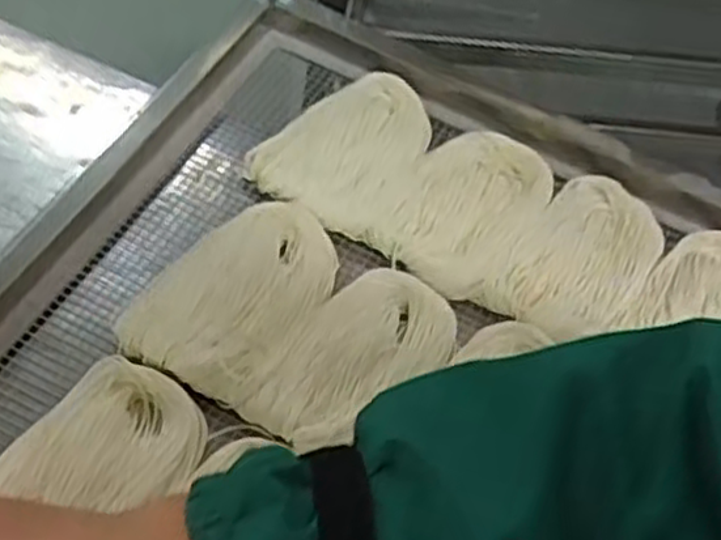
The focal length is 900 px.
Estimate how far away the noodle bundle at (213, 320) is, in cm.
52.2
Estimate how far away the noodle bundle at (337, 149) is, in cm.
59.3
